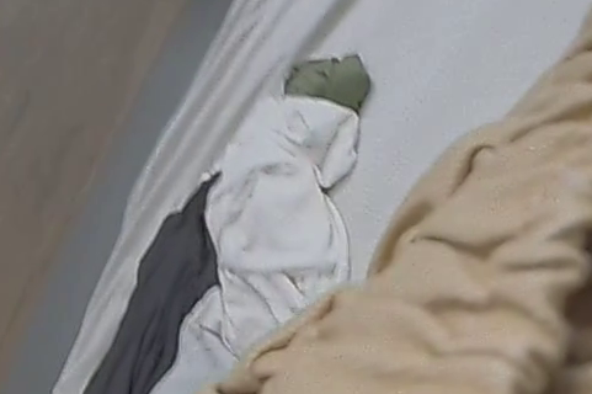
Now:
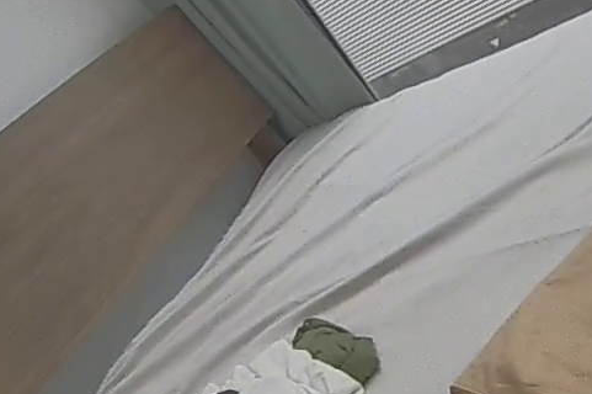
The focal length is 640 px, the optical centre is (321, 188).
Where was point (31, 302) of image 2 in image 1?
[27, 159]
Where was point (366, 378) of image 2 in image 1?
[357, 102]
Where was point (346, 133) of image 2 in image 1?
out of view
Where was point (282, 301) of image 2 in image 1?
[271, 61]
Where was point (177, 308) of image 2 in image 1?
[181, 117]
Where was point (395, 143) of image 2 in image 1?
out of view
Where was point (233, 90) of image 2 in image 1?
out of view
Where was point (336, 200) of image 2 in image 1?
out of view
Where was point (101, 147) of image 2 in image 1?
out of view
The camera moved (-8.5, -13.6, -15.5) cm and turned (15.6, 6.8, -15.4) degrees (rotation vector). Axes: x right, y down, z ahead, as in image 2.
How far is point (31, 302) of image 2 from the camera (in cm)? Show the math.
In image 1: (27, 159)
Lens distortion: too large to triangulate
Depth by eye ≈ 110.9 cm
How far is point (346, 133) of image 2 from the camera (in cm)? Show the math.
In image 1: out of view, so can't triangulate
Depth by eye ≈ 145.6 cm
